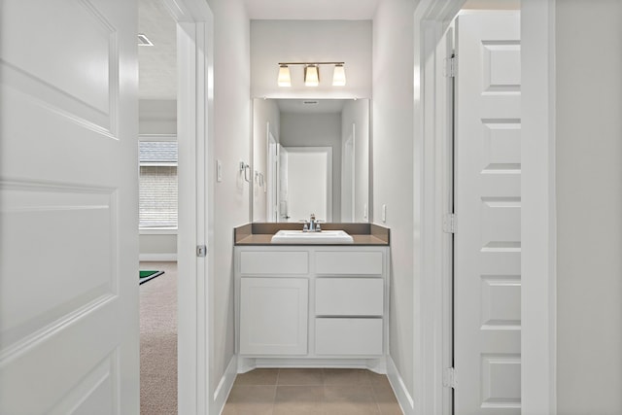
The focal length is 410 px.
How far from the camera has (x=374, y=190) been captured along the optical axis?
3.28m

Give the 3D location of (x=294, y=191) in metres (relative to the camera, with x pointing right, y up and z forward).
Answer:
(-0.14, 0.13, 3.47)

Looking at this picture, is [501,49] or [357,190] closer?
[501,49]

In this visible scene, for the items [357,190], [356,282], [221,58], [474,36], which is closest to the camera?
[474,36]

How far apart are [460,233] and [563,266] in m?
1.06

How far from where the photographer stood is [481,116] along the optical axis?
1.86 metres

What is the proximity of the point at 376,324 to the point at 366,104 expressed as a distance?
1.77 m

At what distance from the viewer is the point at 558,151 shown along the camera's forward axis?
0.82m

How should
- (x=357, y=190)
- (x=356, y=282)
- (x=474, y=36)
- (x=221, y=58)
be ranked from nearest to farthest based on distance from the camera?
(x=474, y=36), (x=221, y=58), (x=356, y=282), (x=357, y=190)

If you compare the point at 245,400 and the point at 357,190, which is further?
the point at 357,190

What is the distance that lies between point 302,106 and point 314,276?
4.90 feet

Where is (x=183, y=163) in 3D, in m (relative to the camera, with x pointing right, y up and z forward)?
(-0.61, 0.21, 1.95)

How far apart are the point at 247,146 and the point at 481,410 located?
2310 mm

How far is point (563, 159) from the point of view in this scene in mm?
813

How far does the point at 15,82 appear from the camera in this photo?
637 millimetres

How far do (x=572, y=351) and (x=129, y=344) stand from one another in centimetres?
103

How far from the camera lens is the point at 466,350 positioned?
186 centimetres

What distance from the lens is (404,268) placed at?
7.47ft

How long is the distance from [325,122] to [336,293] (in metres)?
1.47

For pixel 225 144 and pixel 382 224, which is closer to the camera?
pixel 225 144

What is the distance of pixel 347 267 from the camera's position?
2.71m

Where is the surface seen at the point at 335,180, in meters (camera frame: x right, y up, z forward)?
(0.21, 0.23, 3.46)

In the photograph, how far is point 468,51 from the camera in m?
1.85
